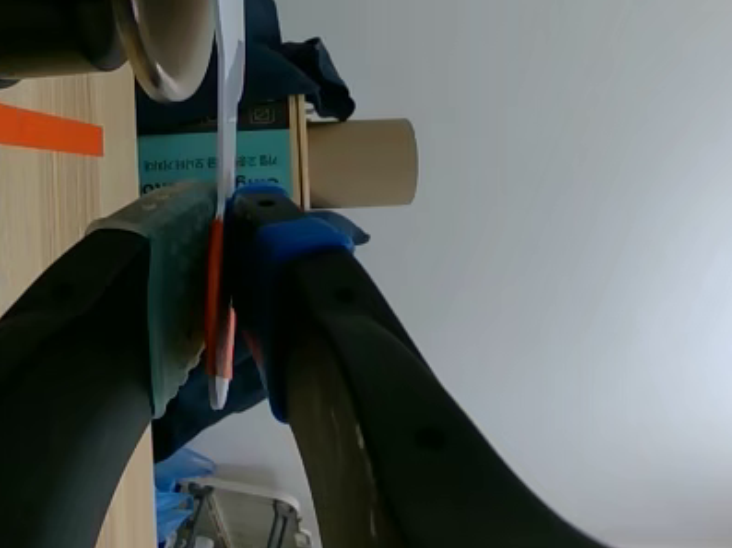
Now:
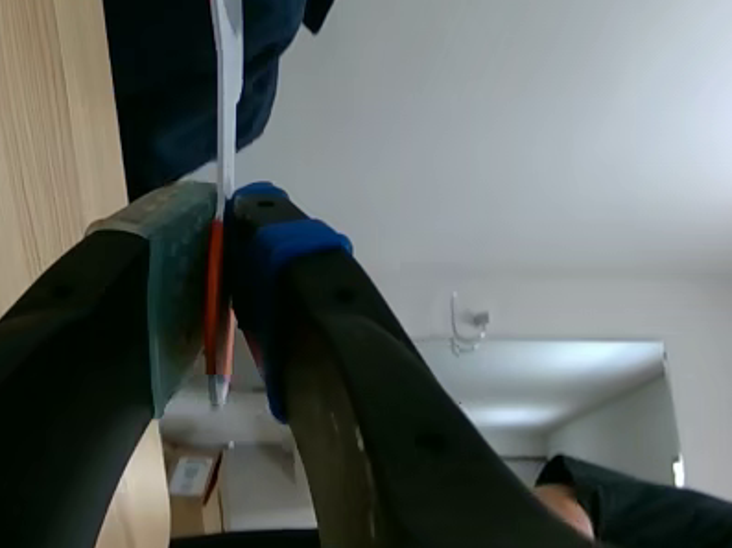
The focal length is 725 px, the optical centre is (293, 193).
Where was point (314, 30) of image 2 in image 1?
hidden
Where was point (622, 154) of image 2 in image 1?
[647, 398]
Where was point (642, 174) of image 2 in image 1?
[671, 419]
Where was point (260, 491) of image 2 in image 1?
out of view
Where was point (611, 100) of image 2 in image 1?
[627, 344]
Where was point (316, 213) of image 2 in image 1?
hidden
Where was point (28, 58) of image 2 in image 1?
hidden
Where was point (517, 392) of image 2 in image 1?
out of view
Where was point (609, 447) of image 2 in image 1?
out of view
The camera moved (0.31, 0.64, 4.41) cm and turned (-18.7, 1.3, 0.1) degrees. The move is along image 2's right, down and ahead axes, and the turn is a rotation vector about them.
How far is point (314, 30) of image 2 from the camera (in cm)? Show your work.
Match in image 1: hidden, so can't triangulate
Depth by eye ≈ 67.7 cm
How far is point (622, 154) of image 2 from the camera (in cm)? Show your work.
Match in image 1: (647, 398)
Lens distortion: small
Without the rotation = (647, 398) rotated by (18.7, -1.3, -0.1) degrees = (615, 155)
Parallax in x = 615 − 622 = -7 px, too small to triangulate
Depth by eye ≈ 164.5 cm
